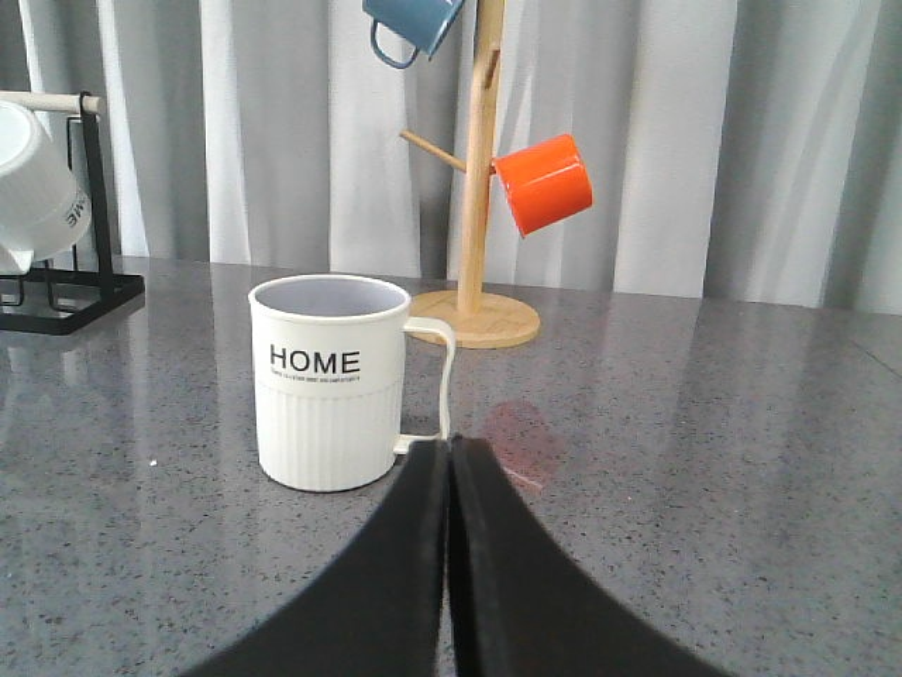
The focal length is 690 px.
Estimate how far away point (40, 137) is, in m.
0.505
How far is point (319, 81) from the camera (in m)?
0.734
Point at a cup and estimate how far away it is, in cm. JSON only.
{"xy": [329, 384], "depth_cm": 33.5}
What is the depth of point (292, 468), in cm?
35.4
